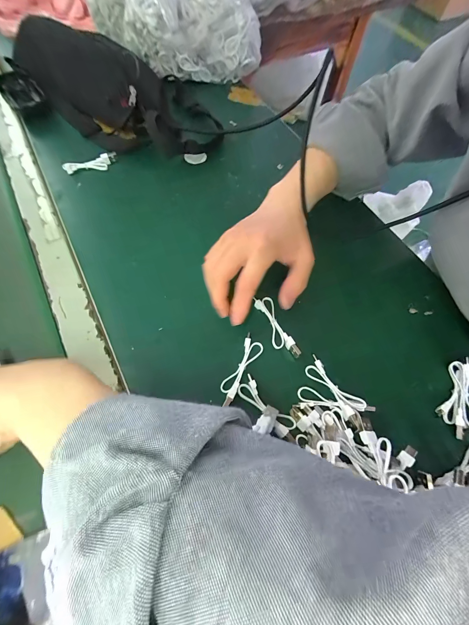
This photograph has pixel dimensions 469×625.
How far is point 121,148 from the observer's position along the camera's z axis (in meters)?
0.40

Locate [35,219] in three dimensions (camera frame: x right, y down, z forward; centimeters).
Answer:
(-25.7, -12.0, 34.9)

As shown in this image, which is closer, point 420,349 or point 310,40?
point 420,349

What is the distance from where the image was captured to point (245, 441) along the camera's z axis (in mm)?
146

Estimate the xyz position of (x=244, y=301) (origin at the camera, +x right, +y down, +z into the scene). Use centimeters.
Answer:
(1.0, -1.0, 26.7)

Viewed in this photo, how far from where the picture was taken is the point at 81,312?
11.88 inches

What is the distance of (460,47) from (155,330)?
0.40m

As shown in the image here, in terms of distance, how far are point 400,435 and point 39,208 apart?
0.51 m

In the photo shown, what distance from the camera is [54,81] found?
0.45 m

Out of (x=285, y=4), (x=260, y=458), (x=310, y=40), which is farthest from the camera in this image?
(x=310, y=40)

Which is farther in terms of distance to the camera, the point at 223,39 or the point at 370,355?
the point at 223,39

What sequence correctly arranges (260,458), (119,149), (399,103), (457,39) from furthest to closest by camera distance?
(119,149)
(399,103)
(457,39)
(260,458)

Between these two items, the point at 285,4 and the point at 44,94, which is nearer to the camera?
the point at 44,94

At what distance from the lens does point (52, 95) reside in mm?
429

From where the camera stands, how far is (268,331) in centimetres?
30.9

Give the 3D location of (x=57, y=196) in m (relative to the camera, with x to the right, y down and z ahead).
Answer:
(-0.241, -0.158, 0.366)

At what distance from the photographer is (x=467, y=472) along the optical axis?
0.25 meters

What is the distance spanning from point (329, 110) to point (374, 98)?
0.05 metres

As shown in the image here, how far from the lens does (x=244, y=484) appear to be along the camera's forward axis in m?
0.11

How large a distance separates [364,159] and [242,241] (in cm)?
22.0

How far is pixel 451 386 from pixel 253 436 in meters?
0.25

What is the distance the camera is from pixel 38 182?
379 mm

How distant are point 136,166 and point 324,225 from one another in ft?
0.95
